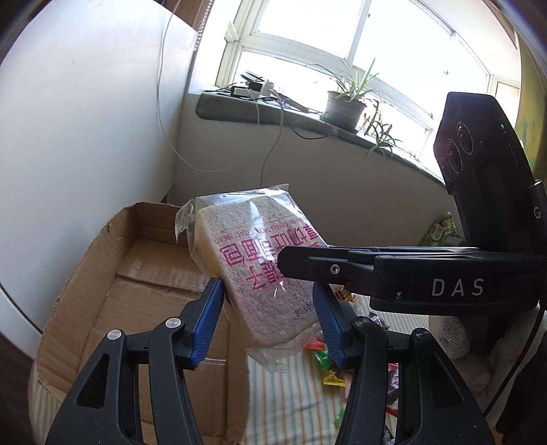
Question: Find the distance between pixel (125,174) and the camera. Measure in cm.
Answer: 33.0

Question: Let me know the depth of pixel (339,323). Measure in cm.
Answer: 7.3

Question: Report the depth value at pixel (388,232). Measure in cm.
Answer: 83.8

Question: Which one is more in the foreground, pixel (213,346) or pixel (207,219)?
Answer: pixel (207,219)

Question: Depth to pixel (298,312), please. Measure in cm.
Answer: 11.5

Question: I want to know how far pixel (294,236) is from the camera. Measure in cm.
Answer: 14.3

